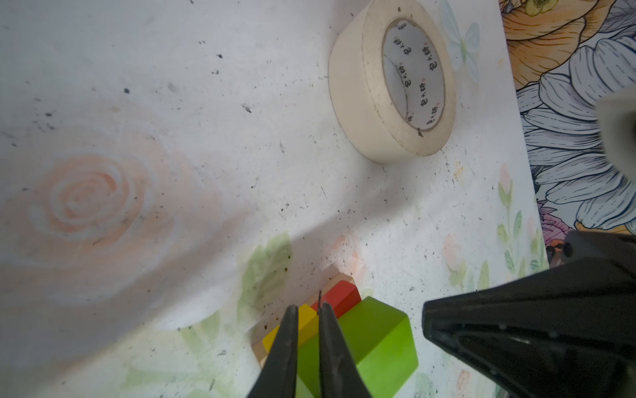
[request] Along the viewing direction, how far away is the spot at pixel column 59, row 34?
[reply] 9.6 cm.
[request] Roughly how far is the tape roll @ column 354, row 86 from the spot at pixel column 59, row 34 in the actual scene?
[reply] 14.9 cm.
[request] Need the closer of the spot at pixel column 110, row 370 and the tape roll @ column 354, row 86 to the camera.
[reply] The spot at pixel column 110, row 370.
